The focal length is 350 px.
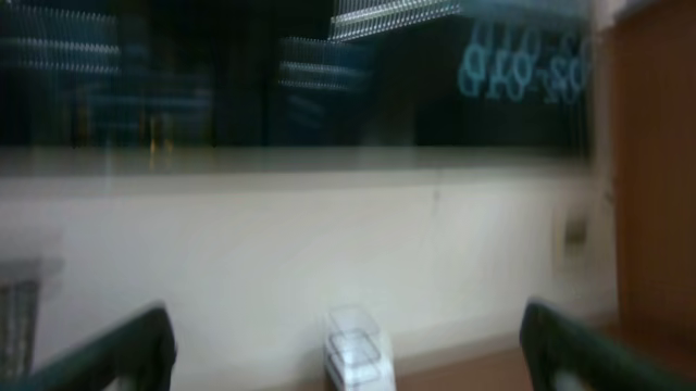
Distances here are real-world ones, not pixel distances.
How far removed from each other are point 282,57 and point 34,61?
359 mm

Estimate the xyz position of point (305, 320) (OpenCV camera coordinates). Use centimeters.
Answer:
(-8.2, 23.3, 66.1)

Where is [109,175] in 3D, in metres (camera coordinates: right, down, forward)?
(-0.370, -0.033, 0.541)

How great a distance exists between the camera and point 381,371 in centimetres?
56.4

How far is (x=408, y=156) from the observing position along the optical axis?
72.0 cm

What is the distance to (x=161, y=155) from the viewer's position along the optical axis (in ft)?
1.853

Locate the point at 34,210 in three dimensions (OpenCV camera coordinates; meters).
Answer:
(-0.459, 0.020, 0.509)

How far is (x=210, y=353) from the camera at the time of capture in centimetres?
60.6

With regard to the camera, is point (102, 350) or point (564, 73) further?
point (564, 73)

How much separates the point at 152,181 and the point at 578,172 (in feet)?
3.129

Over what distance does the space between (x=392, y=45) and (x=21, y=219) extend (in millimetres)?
678

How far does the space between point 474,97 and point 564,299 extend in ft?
1.876

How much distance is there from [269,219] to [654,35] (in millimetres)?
969

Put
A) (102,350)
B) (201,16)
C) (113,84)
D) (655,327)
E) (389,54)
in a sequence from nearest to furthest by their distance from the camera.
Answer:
1. (102,350)
2. (113,84)
3. (201,16)
4. (389,54)
5. (655,327)

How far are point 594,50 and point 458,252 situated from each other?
643mm

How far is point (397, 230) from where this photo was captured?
2.359 ft

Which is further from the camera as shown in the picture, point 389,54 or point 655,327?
point 655,327

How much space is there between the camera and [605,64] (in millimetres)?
908

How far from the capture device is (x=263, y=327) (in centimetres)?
63.5

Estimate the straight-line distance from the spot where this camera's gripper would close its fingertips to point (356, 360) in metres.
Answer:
0.506

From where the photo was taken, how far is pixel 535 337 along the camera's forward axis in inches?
3.26

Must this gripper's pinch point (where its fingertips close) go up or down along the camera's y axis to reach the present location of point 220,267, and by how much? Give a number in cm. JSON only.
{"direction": "down", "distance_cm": 8.8}

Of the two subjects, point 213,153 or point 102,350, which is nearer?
point 102,350

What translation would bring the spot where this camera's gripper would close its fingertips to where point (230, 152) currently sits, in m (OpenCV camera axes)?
(-0.201, -0.109, 0.505)

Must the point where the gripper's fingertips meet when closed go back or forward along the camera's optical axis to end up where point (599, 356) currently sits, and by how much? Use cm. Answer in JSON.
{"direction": "back", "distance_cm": 3.0}

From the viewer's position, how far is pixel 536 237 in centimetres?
85.0

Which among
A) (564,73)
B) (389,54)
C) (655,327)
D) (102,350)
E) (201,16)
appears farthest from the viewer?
(564,73)
